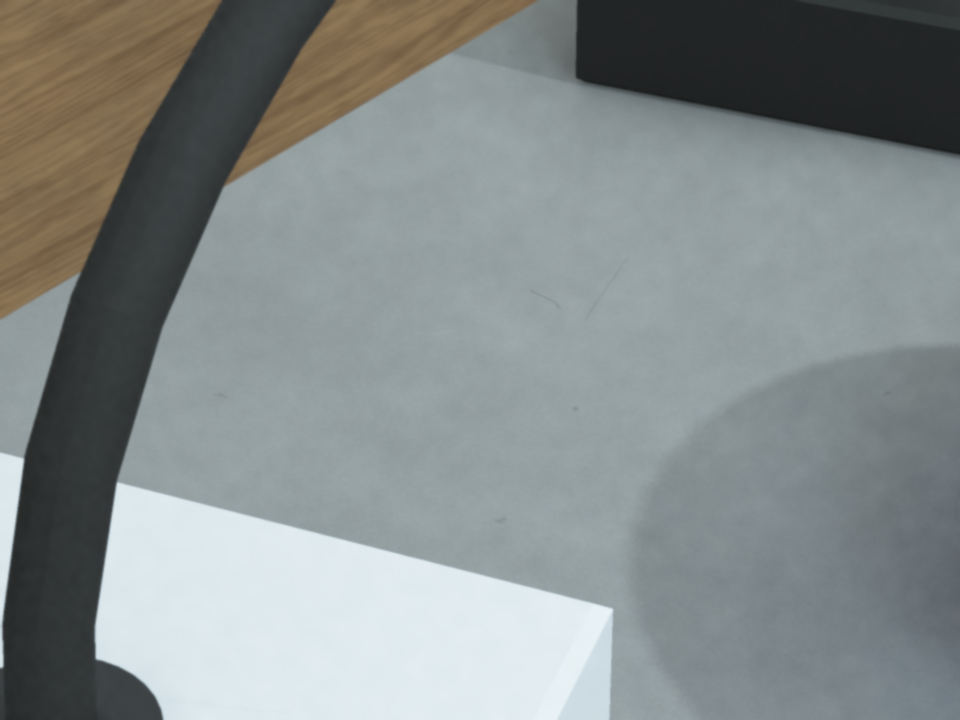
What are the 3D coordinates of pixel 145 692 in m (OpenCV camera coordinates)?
(-0.040, 0.040, 0.317)

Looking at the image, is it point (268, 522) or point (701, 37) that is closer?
point (268, 522)

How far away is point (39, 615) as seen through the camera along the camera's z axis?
0.972ft

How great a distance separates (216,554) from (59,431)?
5.8cm

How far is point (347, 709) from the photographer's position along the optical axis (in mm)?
322

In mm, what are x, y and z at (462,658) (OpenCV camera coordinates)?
(-2, 37, 329)

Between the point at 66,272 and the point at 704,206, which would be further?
the point at 66,272

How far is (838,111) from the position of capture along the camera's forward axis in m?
0.648

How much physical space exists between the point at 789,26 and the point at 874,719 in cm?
20.8

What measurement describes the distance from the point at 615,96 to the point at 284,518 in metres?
0.178

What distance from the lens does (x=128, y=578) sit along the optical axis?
0.341 meters

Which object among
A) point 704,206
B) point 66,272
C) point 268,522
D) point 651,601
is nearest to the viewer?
point 268,522

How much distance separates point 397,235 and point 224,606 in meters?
0.289

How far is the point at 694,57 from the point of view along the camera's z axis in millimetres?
654

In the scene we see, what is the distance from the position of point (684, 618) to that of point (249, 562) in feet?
0.610

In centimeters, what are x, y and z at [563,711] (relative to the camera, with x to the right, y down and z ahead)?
(1.0, 4.3, 32.5)

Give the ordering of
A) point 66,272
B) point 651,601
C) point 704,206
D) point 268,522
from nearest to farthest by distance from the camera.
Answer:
point 268,522 → point 651,601 → point 704,206 → point 66,272

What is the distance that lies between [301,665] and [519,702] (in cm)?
2.8

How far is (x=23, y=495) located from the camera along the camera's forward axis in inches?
11.58

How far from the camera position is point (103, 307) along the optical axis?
0.289m

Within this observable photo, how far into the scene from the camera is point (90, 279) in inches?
11.46

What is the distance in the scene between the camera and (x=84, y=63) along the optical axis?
184.5 cm

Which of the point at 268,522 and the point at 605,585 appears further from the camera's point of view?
the point at 605,585
